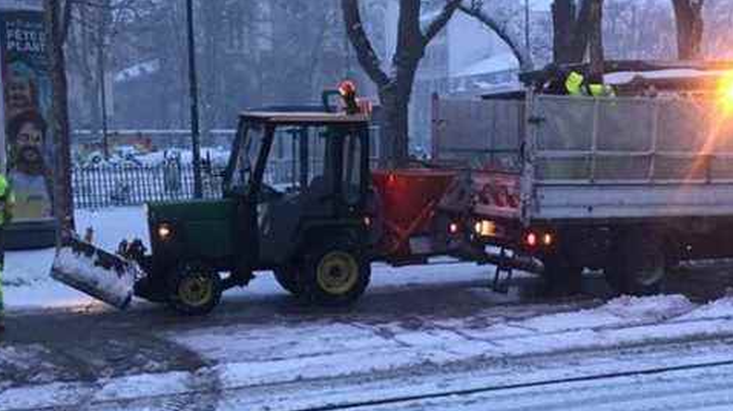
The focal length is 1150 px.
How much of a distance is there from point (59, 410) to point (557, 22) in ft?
55.6

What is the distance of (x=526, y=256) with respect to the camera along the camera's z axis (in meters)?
13.3

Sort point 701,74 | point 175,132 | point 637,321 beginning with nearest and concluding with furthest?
point 637,321 → point 701,74 → point 175,132

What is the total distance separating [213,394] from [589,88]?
6.83 metres

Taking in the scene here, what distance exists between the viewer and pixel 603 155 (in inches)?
506

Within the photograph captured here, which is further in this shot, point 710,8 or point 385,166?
point 710,8

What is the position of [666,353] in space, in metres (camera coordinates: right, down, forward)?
(2.57, 1.27, 9.65)

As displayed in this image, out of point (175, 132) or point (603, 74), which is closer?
point (603, 74)

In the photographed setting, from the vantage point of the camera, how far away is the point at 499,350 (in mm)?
9881

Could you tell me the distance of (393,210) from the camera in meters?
13.2

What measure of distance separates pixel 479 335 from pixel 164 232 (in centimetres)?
354

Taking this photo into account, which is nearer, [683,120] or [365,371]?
[365,371]

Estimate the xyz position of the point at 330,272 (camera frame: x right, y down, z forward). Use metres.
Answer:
(-0.39, 0.73, 12.56)

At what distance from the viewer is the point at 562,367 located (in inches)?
360

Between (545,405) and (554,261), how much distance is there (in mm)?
5614

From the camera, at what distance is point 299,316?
1199cm

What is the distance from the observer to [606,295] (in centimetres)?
1345

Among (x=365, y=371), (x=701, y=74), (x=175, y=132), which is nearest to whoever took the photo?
(x=365, y=371)

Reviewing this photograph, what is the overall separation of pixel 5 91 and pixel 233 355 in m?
9.46

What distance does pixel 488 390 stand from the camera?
328 inches

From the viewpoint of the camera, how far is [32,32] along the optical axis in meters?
18.0

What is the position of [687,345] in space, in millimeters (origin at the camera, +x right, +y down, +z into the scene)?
(2853, 1245, 9991)

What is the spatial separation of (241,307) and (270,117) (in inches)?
85.5
